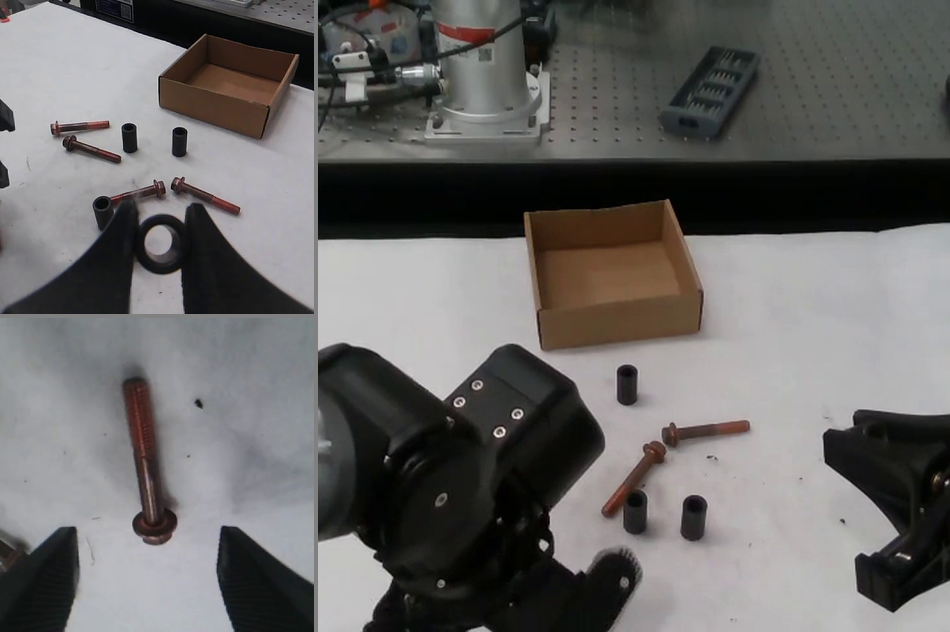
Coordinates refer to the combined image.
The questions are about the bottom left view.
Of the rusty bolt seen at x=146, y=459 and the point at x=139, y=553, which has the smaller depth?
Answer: Looks like the rusty bolt seen at x=146, y=459.
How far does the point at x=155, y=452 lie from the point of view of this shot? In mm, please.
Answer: That's 132 millimeters.
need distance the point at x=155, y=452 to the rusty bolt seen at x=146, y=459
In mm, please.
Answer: About 6 millimeters apart.
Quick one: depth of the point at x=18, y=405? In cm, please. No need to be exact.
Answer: I'd say 14 centimeters.
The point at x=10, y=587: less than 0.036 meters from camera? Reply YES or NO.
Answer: NO
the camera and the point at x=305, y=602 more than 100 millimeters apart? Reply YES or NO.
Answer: NO
